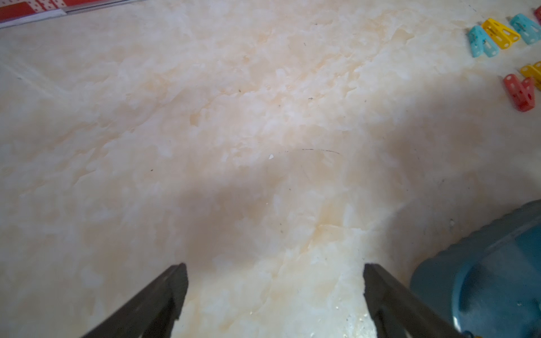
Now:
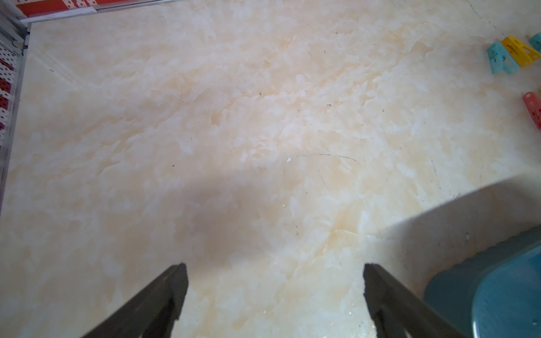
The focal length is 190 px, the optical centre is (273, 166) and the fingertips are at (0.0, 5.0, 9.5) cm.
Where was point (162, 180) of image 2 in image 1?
[141, 186]
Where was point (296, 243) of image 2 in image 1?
[281, 241]
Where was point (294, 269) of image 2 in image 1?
[280, 267]
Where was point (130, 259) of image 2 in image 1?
[111, 269]
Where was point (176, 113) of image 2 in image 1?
[153, 116]
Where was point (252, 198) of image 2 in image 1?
[234, 198]
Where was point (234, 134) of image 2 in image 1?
[214, 134]
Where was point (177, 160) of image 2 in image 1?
[156, 164]
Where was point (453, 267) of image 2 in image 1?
[438, 254]
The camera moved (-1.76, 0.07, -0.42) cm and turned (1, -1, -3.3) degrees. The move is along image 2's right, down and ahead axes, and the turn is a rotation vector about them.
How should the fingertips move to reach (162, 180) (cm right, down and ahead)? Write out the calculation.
Same point in image 1: (141, 186)
Lens distortion: small
Without the rotation = (141, 186) rotated by (-1, 1, 3.3) degrees = (145, 182)
Shift in x = 145 - 162 = -17 px
Pixels from centre = 145 - 273 = -128 px
Depth = (focal length × move right - pixels from centre × move ahead) / shift = (190 × (-1.76) - (-128) × (-0.42)) / (-17) = (-334.4 - 53.76) / (-17) = -388.16 / (-17) = 22.8 cm
Right of the camera = (x - centre x) × depth / focal length = (162 - 273) × 22.8 / 190 = -13.3 cm
Down from the camera = (y - centre y) × depth / focal length = (180 - 166) × 22.8 / 190 = 1.7 cm
From the fingertips = (right, down, depth) - fingertips = (-13.3, 1.7, 22.8) - (0.0, 5.0, 9.5) = (-13.3, -3.3, 13.3) cm
Between the fingers? no
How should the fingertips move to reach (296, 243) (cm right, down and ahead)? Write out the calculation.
Same point in image 1: (281, 241)
Lens distortion: small
Without the rotation = (281, 241) rotated by (-1, 1, 3.3) degrees = (280, 245)
Shift in x = 280 - 296 = -16 px
Pixels from centre = 280 - 273 = 7 px
Depth = (focal length × move right - pixels from centre × move ahead) / shift = (190 × (-1.76) - 7 × (-0.42)) / (-16) = (-334.4 - (-2.94)) / (-16) = -331.46 / (-16) = 20.7 cm
Right of the camera ≈ 2.6 cm
Down from the camera ≈ 7.8 cm
From the fingertips = (right, down, depth) - fingertips = (2.6, 7.8, 20.7) - (0.0, 5.0, 9.5) = (2.6, 2.8, 11.2) cm
Between the fingers? no
